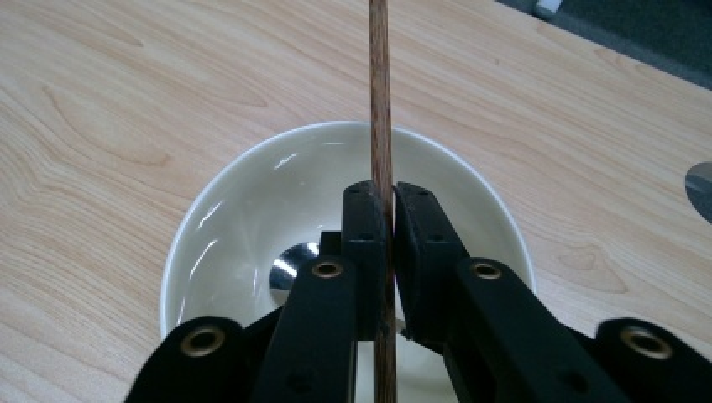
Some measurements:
measured depth of the white bowl seen at (254, 178)	14.2 cm
z offset the point at (252, 76) from the point at (565, 254)	3.7 cm
more distant: the point at (612, 303) or the point at (692, 29)	the point at (692, 29)
camera range to the point at (319, 153)	15.0 cm
the point at (669, 59) distance from viewpoint	114.4 cm
depth reading for the point at (214, 219)	13.3 cm
real distance the point at (692, 29) to the white bowl seen at (254, 178)	166.6 cm
